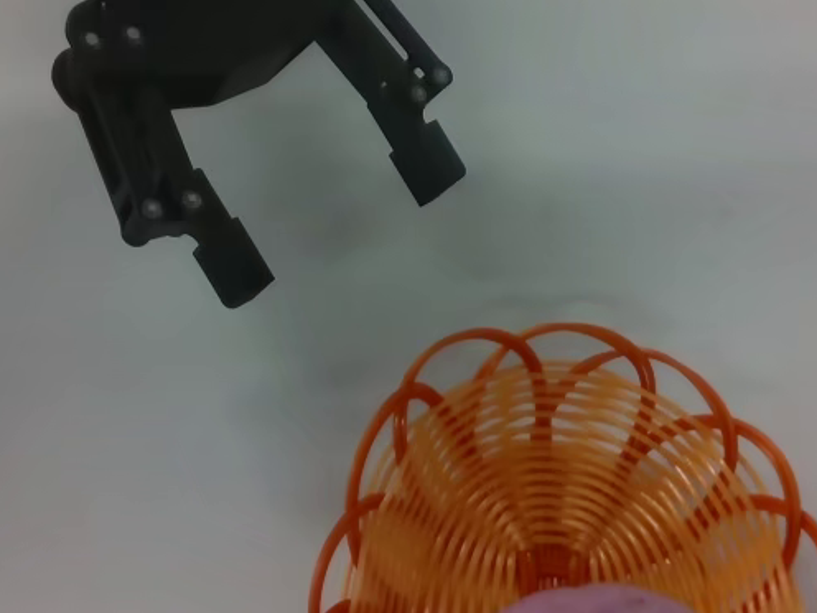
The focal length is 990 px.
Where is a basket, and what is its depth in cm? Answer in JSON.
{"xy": [547, 475], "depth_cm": 27.7}
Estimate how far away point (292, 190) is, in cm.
35.1
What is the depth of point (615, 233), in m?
0.34
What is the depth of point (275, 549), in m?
0.28
